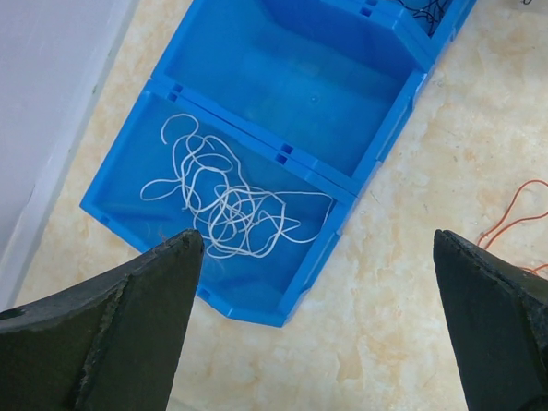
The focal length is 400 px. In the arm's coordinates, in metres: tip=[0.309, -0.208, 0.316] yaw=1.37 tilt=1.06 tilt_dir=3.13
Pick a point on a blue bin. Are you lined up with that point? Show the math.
Blue bin: at (254, 288)
Going straight down, the gripper lands at: (404, 248)
Offset right in the picture ≈ -0.154 m
Offset up in the picture ≈ -0.042 m
Picture right, in the arm's axes = (cos(yaw), sin(yaw)) = (cos(1.37), sin(1.37)) = (0.199, 0.980)
Picture up, in the arm's axes = (-sin(yaw), cos(yaw)) = (-0.980, 0.199)
Move = offset right * picture right + offset up * picture up = -0.154 * (0.199, 0.980) + (-0.042) * (-0.980, 0.199) = (0.011, -0.159) m
Target = tip + move = (0.309, -0.208) + (0.011, -0.159) = (0.320, -0.367) m
Distance to move = sqrt(0.011^2 + (-0.159)^2) = 0.159 m
Lined up (within 0.02 m)? 0.159 >= 0.02, so no
